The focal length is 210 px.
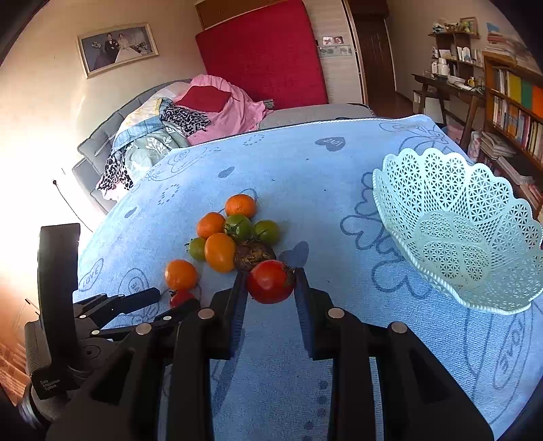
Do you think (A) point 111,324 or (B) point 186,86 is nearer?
(A) point 111,324

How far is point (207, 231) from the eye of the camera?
0.244 m

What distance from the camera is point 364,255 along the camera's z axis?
19.1 centimetres

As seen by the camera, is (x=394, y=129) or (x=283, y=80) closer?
(x=394, y=129)

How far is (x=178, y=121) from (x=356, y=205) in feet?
4.411

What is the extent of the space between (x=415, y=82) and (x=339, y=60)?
1584 millimetres

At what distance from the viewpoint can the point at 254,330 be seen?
168 mm

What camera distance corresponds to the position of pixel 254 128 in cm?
174.2

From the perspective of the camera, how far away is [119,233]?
1.119 ft

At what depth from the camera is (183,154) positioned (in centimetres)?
57.5

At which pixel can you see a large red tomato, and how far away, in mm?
[270,281], 110 mm

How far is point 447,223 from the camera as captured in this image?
0.172 meters

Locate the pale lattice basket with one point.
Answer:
(468,190)

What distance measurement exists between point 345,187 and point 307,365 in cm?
22.7

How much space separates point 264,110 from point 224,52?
5.257ft

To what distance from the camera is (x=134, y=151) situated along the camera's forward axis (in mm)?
962

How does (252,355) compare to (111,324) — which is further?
(111,324)

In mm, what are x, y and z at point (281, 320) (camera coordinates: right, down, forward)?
(11, 86, 170)

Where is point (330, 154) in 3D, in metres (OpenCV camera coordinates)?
(0.109, -0.122, 0.350)
